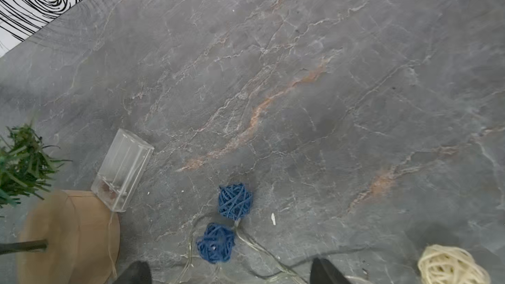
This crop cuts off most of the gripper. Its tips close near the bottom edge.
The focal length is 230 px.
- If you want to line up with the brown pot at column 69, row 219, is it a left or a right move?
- The answer is left.
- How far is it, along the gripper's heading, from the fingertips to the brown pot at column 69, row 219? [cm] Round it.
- About 11 centimeters, forward only.
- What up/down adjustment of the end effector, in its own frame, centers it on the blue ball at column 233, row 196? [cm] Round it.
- It's 4 centimeters down.
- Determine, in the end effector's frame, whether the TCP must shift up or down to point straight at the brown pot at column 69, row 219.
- It's down.
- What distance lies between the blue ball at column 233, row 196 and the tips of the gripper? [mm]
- 97 millimeters in a straight line.
